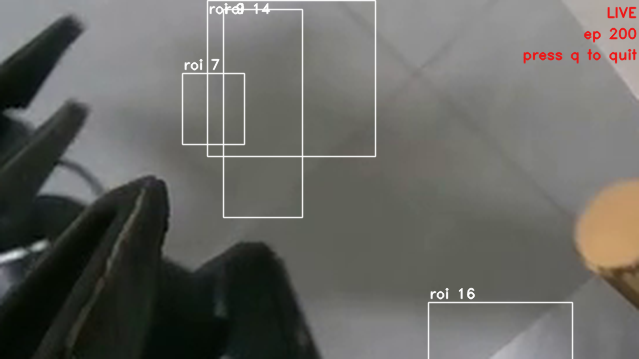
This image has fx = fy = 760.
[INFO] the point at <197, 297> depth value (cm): 54.5
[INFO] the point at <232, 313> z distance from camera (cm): 54.6
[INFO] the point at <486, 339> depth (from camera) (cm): 86.6
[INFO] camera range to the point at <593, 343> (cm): 79.4
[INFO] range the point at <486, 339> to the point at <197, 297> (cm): 44.0
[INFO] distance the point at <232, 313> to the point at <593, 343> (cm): 44.8
